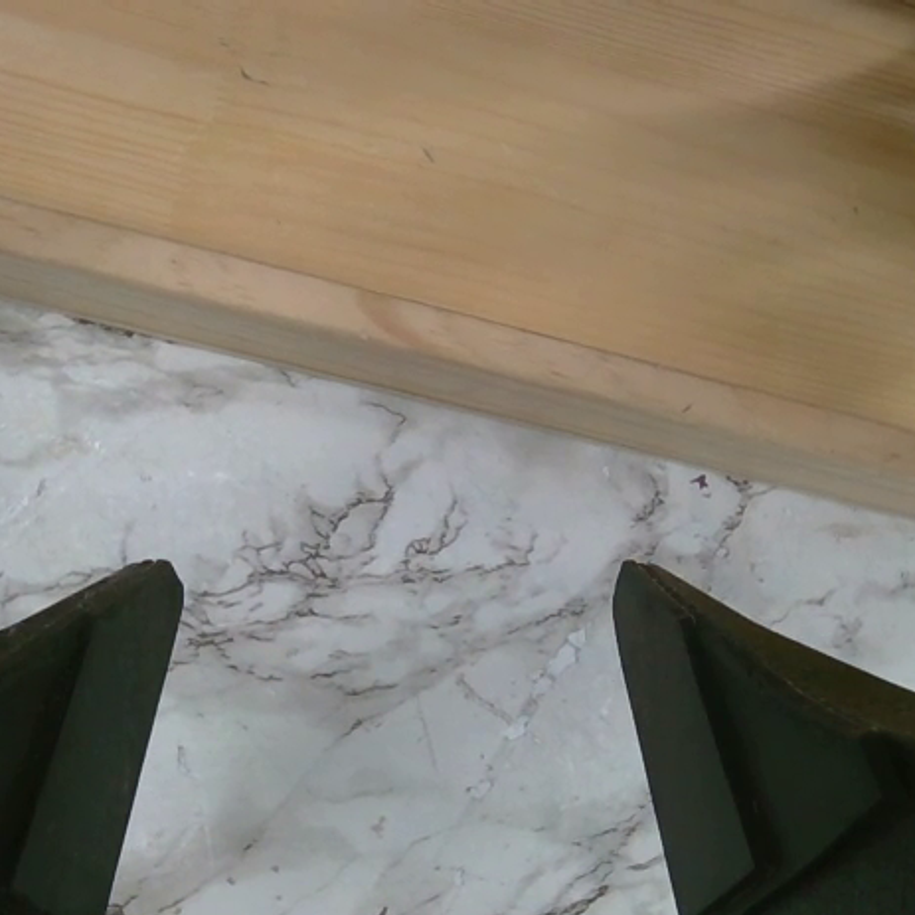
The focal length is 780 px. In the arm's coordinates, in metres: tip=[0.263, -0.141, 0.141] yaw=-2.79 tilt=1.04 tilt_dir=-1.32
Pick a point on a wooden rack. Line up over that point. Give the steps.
Wooden rack: pixel (684, 228)
Where the gripper would land: (353, 594)
Gap right in the image: about 0.129 m
Gap up in the image: about 0.142 m
Image right, in the arm's axes = (cos(yaw), sin(yaw)) = (cos(-2.79), sin(-2.79)) = (-0.939, -0.344)
Image up, in the arm's axes = (-sin(yaw), cos(yaw)) = (0.344, -0.939)
Move = gap right * image right + gap up * image up = 0.129 * (-0.939, -0.344) + 0.142 * (0.344, -0.939) = (-0.072, -0.178) m
Target = tip + move = (0.263, -0.141) + (-0.072, -0.178) = (0.191, -0.319) m
Distance to move = sqrt((-0.072)^2 + (-0.178)^2) = 0.192 m
Lined up to begin with (within 0.02 m)? 0.192 >= 0.02, so no
